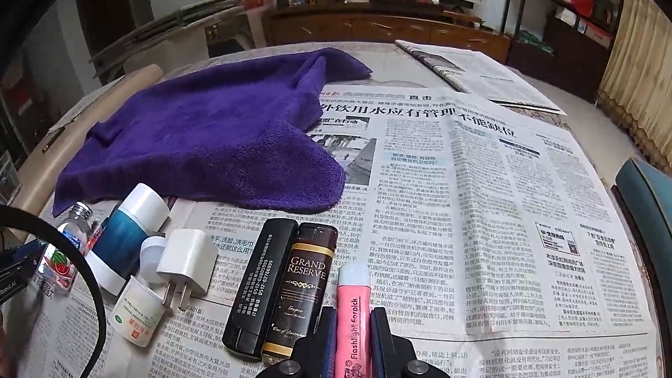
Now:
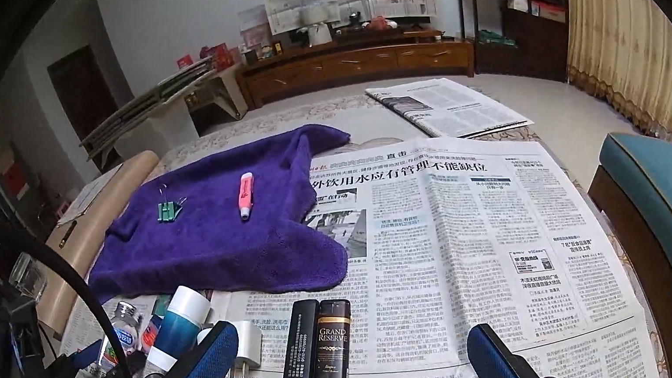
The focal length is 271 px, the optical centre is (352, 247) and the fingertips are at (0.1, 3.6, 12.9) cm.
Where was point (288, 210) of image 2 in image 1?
[287, 117]
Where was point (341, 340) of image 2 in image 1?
[317, 276]
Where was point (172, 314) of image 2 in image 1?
[121, 214]
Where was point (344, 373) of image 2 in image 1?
[313, 322]
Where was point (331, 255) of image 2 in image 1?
[325, 173]
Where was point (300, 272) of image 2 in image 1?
[283, 186]
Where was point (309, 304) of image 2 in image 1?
[285, 224]
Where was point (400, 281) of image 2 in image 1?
[405, 221]
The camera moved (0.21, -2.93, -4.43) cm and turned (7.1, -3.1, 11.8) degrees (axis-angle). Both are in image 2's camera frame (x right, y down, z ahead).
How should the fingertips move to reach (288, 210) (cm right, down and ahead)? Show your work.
Match in image 1: (287, 117)
Lens distortion: too large to triangulate
Estimated depth ≈ 22.8 cm
Right of the camera ≈ -5.6 cm
Down from the camera ≈ -3.2 cm
Offset = (right, down, depth) - fingertips = (-5.6, -3.2, 22.8) - (0.1, 3.6, 12.9) = (-5.7, -6.8, 9.9) cm
If I closed now, would that point be between the fingertips? no
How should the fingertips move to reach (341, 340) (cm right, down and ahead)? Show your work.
Match in image 1: (317, 276)
Lens distortion: too large to triangulate
Estimated depth ≈ 17.3 cm
Right of the camera ≈ -0.7 cm
Down from the camera ≈ 6.2 cm
Offset = (right, down, depth) - fingertips = (-0.7, 6.2, 17.3) - (0.1, 3.6, 12.9) = (-0.8, 2.6, 4.4) cm
If I closed now, would that point be between the fingertips? no
